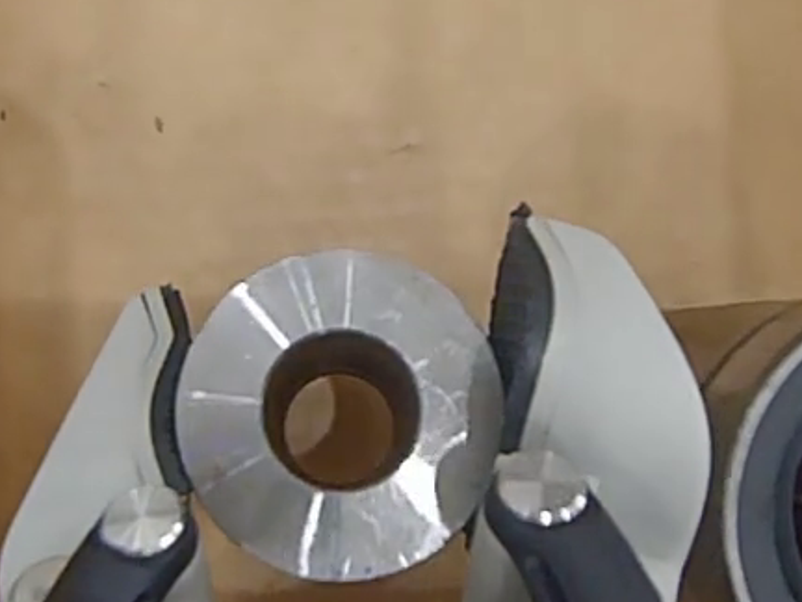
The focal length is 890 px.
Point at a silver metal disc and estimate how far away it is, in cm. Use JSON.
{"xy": [342, 311], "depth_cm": 11.4}
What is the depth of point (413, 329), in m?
0.11
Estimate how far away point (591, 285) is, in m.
0.11
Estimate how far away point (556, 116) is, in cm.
16.8
